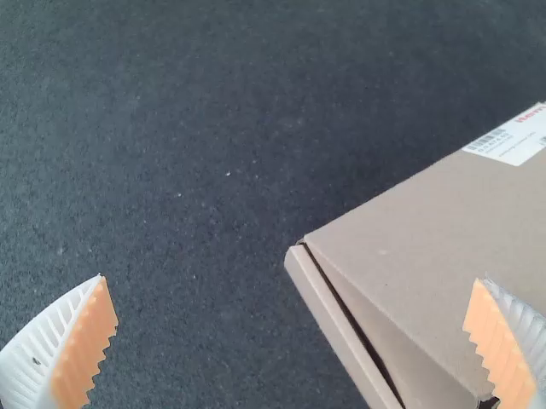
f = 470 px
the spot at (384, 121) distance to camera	32 centimeters
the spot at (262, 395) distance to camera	28 centimeters
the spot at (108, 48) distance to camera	32 centimeters
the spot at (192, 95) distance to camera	32 centimeters
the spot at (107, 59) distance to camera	32 centimeters
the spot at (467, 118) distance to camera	33 centimeters
